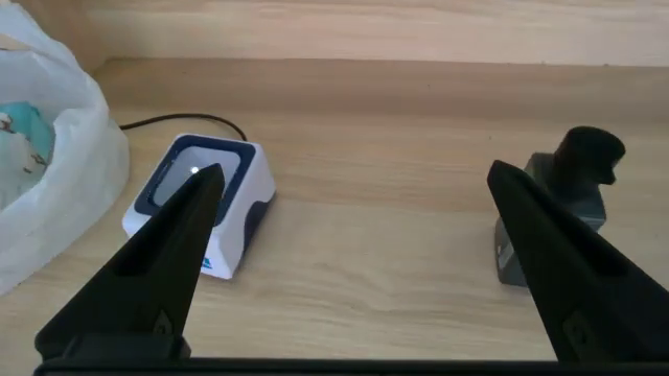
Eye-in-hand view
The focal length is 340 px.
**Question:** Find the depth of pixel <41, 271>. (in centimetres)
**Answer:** Roughly 29.4cm

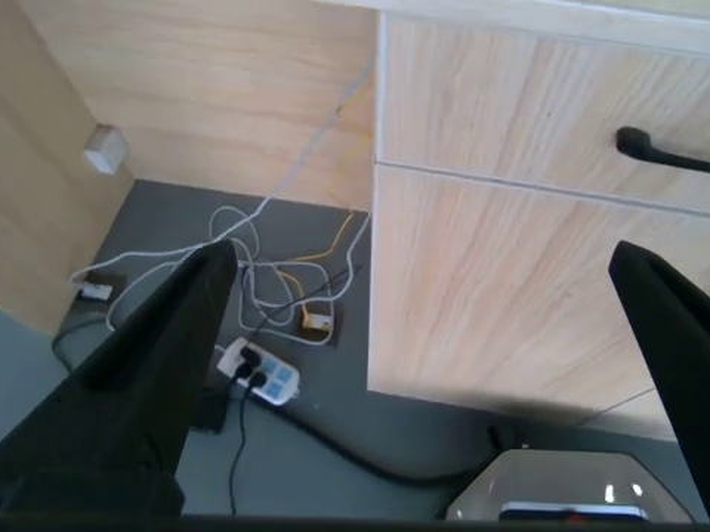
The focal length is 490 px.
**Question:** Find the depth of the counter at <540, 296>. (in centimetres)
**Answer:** Roughly 57.2cm

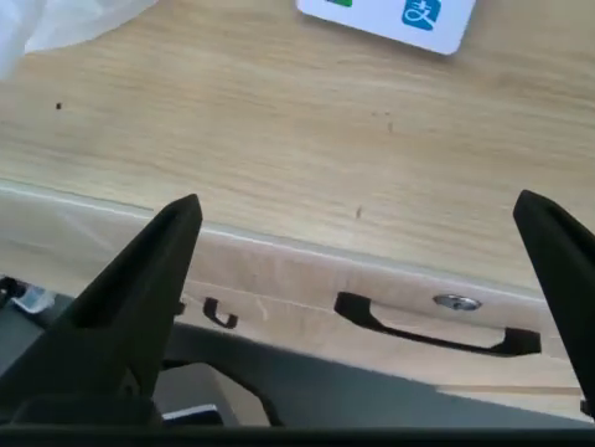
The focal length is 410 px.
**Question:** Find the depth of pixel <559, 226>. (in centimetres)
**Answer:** Roughly 9.8cm

